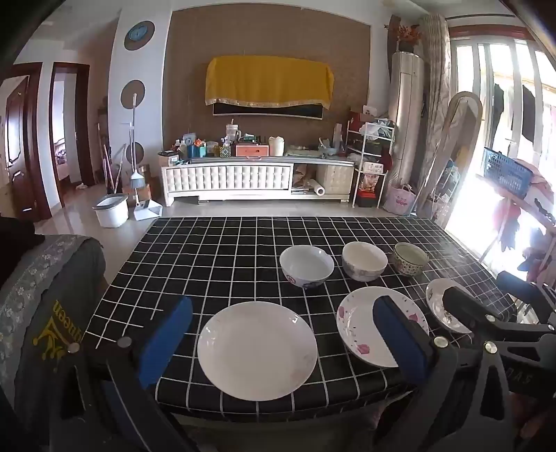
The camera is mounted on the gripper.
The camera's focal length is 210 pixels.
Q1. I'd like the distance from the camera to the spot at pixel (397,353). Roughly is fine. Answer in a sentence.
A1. The depth is 0.07 m.

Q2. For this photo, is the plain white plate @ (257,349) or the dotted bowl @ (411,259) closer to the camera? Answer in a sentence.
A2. It looks like the plain white plate is nearer.

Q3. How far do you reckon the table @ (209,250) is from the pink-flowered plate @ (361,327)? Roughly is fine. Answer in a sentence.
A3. They're about 0.39 m apart.

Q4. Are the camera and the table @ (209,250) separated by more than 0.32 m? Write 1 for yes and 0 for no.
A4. 1

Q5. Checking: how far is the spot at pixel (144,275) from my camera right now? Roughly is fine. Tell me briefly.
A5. Around 0.41 m.

